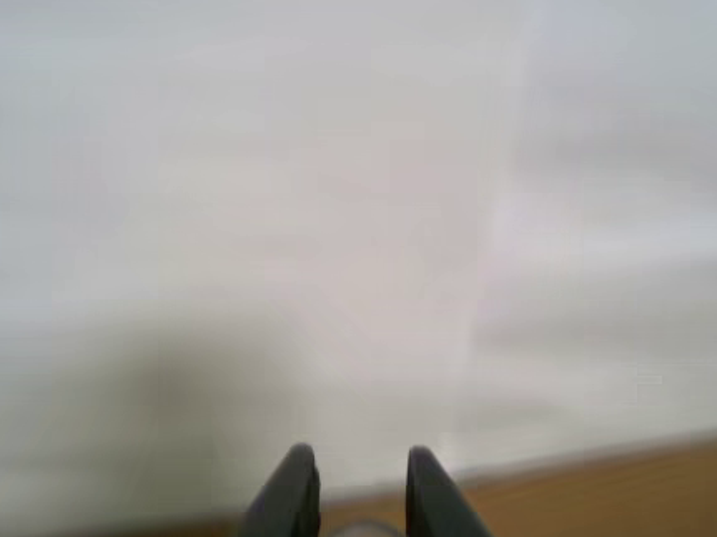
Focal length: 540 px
For this image, determine the depth of the white wall @ (338, 180). Report lengths in cm. Roughly is fine. Digits only.

28

What depth does the camera see the point at (69, 534) at, in cm? Roughly is fine. Digits only.

40

Depth estimate for the point at (12, 491), please. Report lengths in cm. Roughly is fine. Digits only.

37

depth from camera for the point at (568, 482)
Report lengths in cm. Roughly is fine. Digits only.

47

